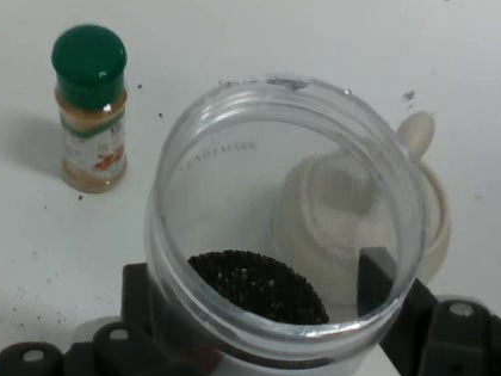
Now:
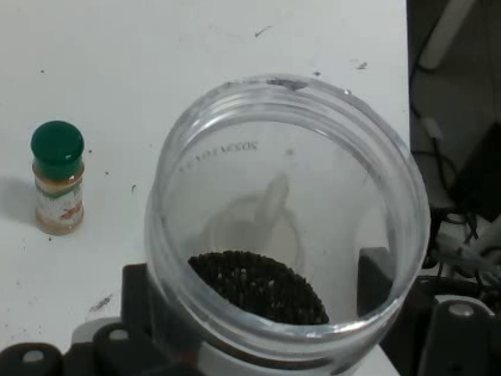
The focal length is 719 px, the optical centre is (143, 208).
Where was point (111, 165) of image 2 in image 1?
[166, 104]
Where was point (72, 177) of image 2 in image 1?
[108, 107]
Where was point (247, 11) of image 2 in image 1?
out of view
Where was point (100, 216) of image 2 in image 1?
[149, 170]
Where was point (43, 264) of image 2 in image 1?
[69, 229]
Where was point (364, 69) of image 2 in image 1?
out of view
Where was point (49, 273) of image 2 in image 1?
[76, 242]
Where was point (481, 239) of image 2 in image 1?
out of view
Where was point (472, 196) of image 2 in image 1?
out of view
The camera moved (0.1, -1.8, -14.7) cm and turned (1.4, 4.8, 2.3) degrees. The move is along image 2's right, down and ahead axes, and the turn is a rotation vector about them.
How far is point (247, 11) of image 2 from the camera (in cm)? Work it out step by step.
In image 1: out of view, so can't triangulate
Depth ≈ 72.0 cm
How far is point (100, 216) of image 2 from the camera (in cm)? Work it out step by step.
In image 1: (149, 170)
Lens distortion: small
With the camera's turn undone = (149, 170) rotated by (-1.4, -4.8, -2.3) degrees = (88, 189)
Parallax in y = 189 - 216 = -27 px
Pixels from centre = 189 - 208 = -19 px
Depth = (focal length · move down - pixels from centre · move ahead) / parallax = (719 · (-1.8) - (-19) · (-14.7)) / (-27) = (-1294.2 - 279.3) / (-27) = -1573.5 / (-27) = 58.3 cm
